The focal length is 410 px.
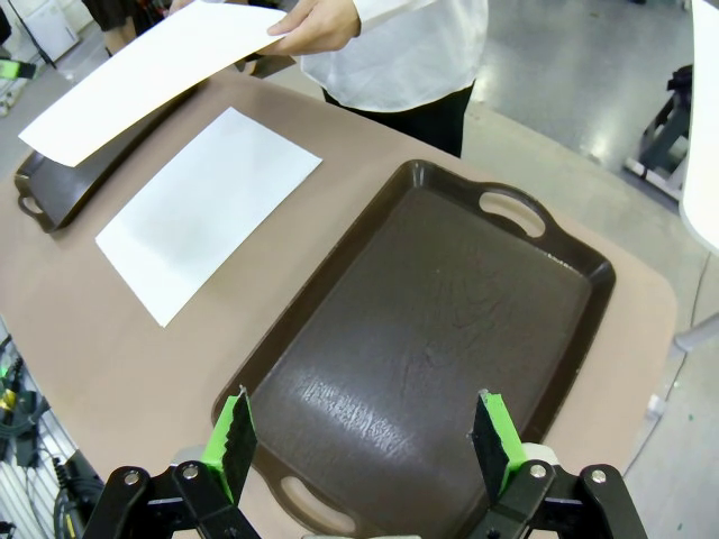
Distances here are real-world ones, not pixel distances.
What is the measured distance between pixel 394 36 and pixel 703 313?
1646 millimetres

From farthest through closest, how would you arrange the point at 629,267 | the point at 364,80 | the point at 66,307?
1. the point at 364,80
2. the point at 66,307
3. the point at 629,267

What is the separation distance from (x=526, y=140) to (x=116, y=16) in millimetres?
2103

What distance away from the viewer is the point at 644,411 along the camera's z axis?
0.360m

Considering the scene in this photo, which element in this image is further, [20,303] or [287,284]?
[20,303]

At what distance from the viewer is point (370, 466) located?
0.365 m

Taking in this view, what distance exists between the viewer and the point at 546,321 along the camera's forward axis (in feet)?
1.332

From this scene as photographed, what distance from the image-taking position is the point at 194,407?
0.410 meters

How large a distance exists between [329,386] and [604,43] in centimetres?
276.6

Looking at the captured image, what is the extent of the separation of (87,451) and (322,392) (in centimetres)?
32.2

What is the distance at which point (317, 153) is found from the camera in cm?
53.3

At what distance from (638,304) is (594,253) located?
9.1 centimetres

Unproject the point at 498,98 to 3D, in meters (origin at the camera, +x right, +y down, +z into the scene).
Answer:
(0.669, -0.890, 1.770)

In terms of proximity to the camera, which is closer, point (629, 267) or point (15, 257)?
point (629, 267)

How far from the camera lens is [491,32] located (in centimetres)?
197.7

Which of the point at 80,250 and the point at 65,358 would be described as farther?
the point at 80,250

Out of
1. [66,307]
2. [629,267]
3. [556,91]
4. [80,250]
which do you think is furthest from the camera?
[556,91]

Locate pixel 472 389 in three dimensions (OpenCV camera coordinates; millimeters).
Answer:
(111, 109, 386)

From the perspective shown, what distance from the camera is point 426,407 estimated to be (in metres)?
0.384

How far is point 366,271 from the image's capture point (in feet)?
1.470

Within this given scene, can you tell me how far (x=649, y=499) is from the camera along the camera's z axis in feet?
3.345

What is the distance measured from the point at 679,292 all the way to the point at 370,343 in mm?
1592

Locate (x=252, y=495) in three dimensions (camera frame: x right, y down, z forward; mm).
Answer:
(-112, 221, 366)
